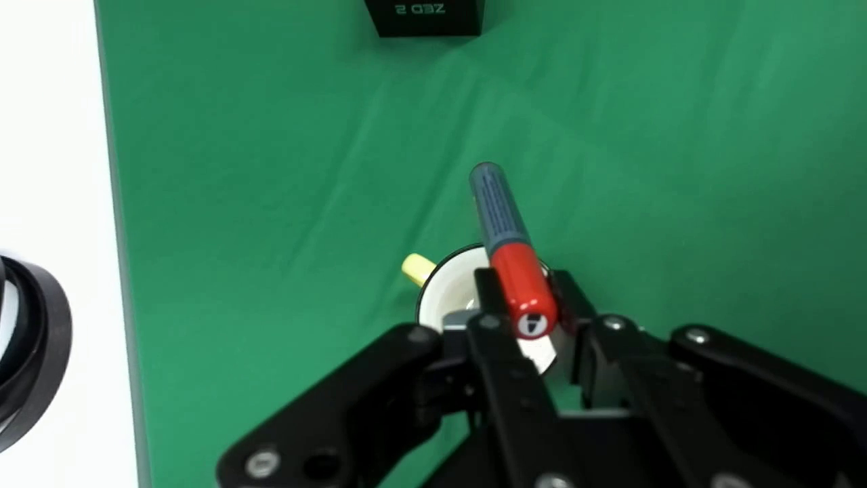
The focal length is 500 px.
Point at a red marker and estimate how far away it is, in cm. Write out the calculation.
Location: (513, 256)
Endpoints: (489, 257), (529, 243)
Size in the image = √((529 - 489)² + (257 - 243)²) = 42 px
Actual size ≈ 1.5 cm
Depth = focal length × actual size / size in the image = 500 × 1.5 / 42 = 17.9 cm
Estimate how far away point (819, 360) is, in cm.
34.2
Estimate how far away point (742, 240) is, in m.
0.37
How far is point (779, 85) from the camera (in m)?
0.40
